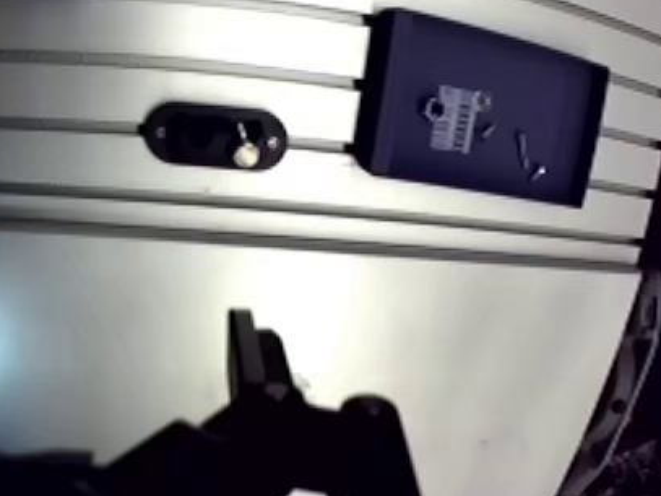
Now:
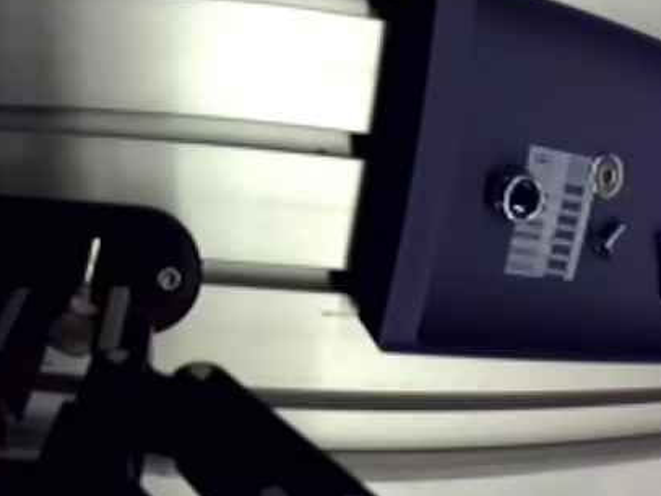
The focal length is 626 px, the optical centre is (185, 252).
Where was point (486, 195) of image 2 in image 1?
[418, 108]
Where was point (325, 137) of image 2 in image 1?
[341, 80]
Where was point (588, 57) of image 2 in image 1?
[471, 42]
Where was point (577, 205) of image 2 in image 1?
[467, 115]
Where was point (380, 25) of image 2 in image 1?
[368, 28]
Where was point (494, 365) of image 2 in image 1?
[429, 197]
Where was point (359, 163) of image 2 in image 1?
[359, 92]
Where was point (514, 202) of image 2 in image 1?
[432, 112]
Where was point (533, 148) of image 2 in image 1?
[442, 86]
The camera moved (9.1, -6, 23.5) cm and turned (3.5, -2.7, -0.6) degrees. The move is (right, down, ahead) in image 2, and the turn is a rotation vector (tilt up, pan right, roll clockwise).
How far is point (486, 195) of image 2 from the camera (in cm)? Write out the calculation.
In image 1: (418, 108)
Lens distortion: too large to triangulate
Depth ~ 20.7 cm
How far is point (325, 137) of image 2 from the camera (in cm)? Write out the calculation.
In image 1: (341, 80)
Lens distortion: too large to triangulate
Depth ~ 21.7 cm
